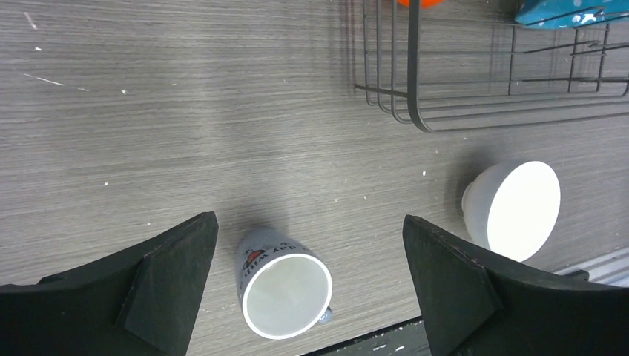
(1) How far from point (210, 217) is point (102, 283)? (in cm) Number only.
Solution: 7.0
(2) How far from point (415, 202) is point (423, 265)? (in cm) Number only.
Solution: 26.6
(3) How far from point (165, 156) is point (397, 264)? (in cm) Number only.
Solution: 28.0
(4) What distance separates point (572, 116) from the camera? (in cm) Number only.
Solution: 45.3
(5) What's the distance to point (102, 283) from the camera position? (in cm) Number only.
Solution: 6.8
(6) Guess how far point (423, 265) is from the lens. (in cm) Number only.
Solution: 11.9
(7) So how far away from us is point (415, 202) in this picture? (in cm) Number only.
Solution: 37.4
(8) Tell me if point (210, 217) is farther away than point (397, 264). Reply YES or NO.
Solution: NO
